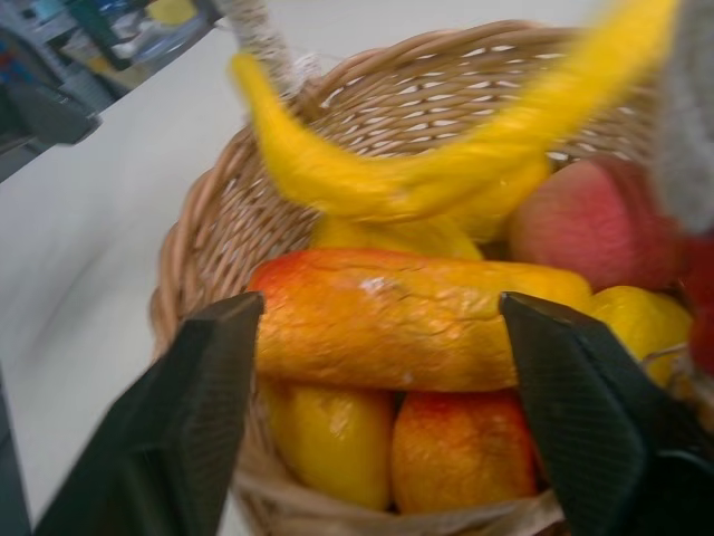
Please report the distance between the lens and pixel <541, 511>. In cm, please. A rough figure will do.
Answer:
about 9 centimeters
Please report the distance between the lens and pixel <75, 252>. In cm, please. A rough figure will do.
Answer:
about 39 centimeters
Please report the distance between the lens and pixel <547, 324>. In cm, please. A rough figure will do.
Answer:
about 8 centimeters
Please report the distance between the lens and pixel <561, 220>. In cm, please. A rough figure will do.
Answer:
about 17 centimeters
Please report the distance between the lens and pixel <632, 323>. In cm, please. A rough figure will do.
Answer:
about 14 centimeters
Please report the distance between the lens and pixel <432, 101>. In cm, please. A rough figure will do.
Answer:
about 22 centimeters
